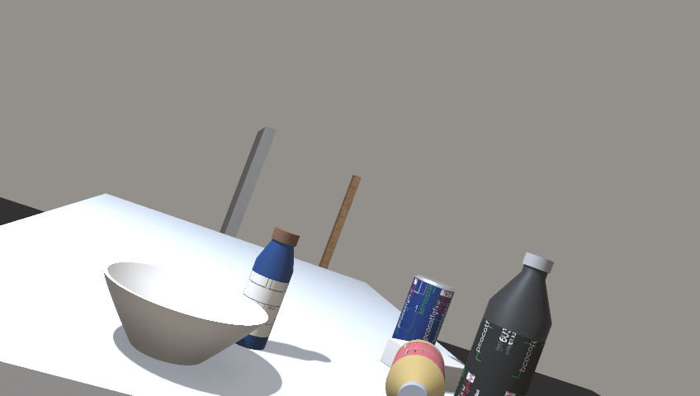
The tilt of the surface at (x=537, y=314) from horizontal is 63°.
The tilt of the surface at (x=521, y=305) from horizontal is 63°.
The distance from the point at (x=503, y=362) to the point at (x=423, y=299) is 283 mm.
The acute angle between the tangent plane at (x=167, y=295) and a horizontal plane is 53°.
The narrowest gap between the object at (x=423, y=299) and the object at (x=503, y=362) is 212 mm.
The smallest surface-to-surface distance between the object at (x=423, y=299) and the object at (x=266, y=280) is 276 mm.
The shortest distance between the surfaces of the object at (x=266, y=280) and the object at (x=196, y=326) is 23 mm.
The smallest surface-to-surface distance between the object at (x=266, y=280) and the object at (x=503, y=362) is 212 mm.
